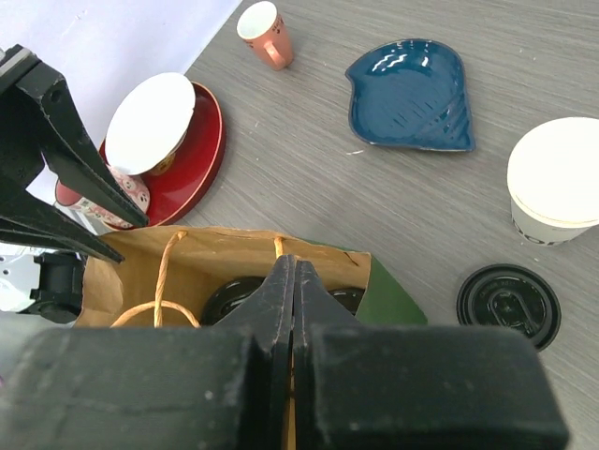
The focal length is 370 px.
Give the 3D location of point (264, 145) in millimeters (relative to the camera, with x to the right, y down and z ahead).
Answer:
(-58, -125, 583)

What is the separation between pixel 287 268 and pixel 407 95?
0.434m

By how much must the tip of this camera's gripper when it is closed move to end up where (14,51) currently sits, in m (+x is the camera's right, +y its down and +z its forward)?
(-0.146, -0.108, 0.039)

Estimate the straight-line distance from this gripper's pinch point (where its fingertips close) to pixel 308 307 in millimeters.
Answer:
58

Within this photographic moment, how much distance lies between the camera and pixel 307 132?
0.557 m

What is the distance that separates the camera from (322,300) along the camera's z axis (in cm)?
9.7

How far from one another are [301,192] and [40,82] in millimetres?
367

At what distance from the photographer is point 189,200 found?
574 mm

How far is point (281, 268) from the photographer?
12.7 cm

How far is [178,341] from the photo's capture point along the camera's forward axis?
0.033 m

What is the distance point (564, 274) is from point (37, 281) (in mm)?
612

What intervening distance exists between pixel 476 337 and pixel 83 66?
81.5 centimetres

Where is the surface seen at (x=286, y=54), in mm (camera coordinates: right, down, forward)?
(-23, -273, 588)

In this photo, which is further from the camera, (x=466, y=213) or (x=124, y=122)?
(x=124, y=122)

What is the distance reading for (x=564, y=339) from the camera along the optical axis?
350 millimetres

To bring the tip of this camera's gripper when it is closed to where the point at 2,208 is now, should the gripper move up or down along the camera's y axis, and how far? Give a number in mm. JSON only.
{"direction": "up", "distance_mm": 26}

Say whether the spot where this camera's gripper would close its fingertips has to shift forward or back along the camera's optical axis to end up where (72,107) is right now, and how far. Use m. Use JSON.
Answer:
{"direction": "forward", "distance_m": 0.061}

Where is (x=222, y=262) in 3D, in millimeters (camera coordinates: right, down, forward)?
(-66, 32, 309)

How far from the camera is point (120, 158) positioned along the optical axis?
0.642m

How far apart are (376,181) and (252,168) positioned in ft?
0.663

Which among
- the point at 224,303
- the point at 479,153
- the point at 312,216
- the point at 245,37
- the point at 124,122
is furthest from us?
the point at 124,122

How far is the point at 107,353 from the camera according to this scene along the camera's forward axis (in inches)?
1.27

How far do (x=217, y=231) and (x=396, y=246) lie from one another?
10.64 inches

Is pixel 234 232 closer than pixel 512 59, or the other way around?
pixel 234 232

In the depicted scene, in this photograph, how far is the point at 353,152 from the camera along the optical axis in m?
0.512

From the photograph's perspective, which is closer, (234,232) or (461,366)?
(461,366)

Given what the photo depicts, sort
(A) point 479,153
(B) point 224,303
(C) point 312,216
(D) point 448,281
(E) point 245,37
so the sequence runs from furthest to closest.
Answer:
(E) point 245,37 → (C) point 312,216 → (A) point 479,153 → (D) point 448,281 → (B) point 224,303
